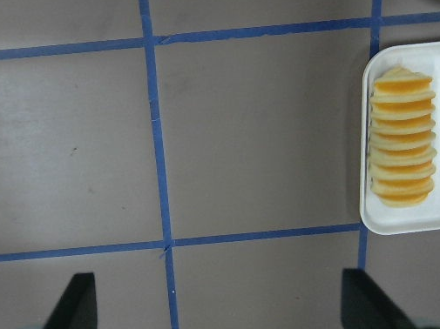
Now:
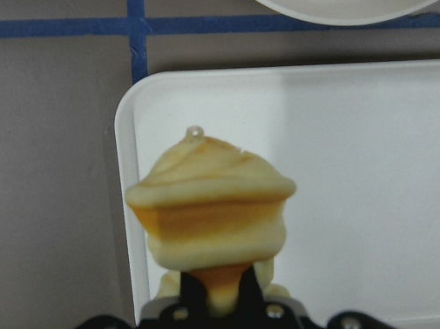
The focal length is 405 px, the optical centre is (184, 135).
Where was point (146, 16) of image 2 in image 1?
[382, 15]
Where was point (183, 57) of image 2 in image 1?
[400, 38]
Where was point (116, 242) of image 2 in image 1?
[348, 159]
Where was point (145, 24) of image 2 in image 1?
[380, 20]
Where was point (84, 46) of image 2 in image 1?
[344, 35]
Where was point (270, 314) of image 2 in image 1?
on the gripper
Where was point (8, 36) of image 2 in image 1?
[302, 31]
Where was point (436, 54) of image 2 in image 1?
out of view
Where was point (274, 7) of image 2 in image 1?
out of view
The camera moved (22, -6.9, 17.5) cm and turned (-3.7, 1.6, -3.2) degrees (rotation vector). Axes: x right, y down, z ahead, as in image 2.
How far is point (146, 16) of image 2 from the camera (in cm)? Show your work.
In image 1: (382, 15)
Lens distortion: small
With the camera's turn undone = (382, 15) rotated by (3.7, -1.6, 3.2) degrees = (379, -1)
Disparity in x = 379 - 146 = 233 px
Pixels from centre = 379 - 184 = 195 px
Depth = (focal length · move right - pixels from centre · move ahead) / disparity = (405 · 22 - 195 · 17.5) / 233 = (8910 - 3412.5) / 233 = 5497.5 / 233 = 23.6 cm
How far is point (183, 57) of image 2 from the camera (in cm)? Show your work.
In image 1: (400, 38)
Lens distortion: small
With the camera's turn undone = (400, 38) rotated by (3.7, -1.6, 3.2) degrees = (395, 24)
Disparity in x = 395 - 183 = 212 px
Pixels from centre = 395 - 184 = 211 px
Depth = (focal length · move right - pixels from centre · move ahead) / disparity = (405 · 22 - 211 · 17.5) / 212 = (8910 - 3692.5) / 212 = 5217.5 / 212 = 24.6 cm
